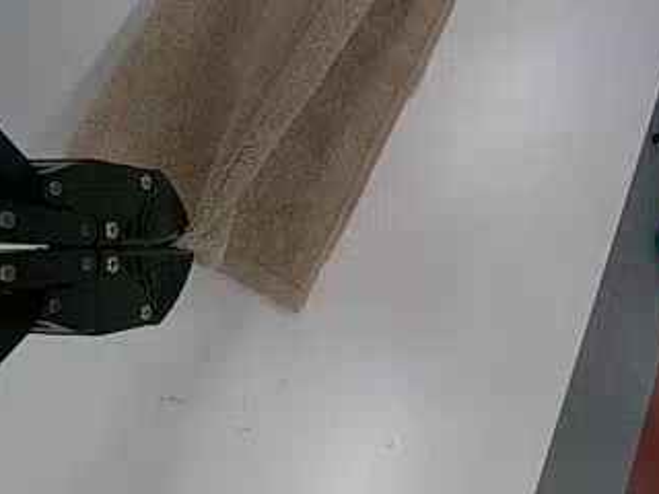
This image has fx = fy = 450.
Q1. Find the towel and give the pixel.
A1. (x=320, y=186)

